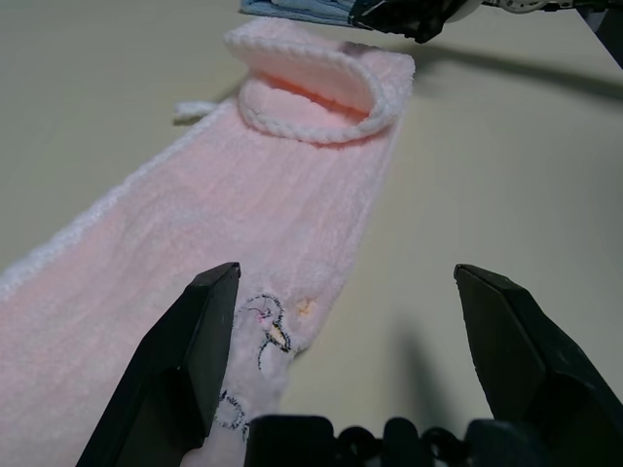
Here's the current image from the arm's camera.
What's the depth of the spot at pixel (296, 130) in this frame (centimeters)? 23.0
Given the spot at pixel (243, 229) and the spot at pixel (149, 19), return the one farther from the camera. spot at pixel (149, 19)
Is distance camera to the spot at pixel (285, 212) smaller than 12 cm? Write 1 for yes and 0 for no. 0
Find the real distance, not the image one, between the spot at pixel (285, 212) and the spot at pixel (306, 195). [centimeters] 1.8
Let me check the distance from the spot at pixel (289, 294) to the spot at pixel (243, 229). [centimeters] 4.0
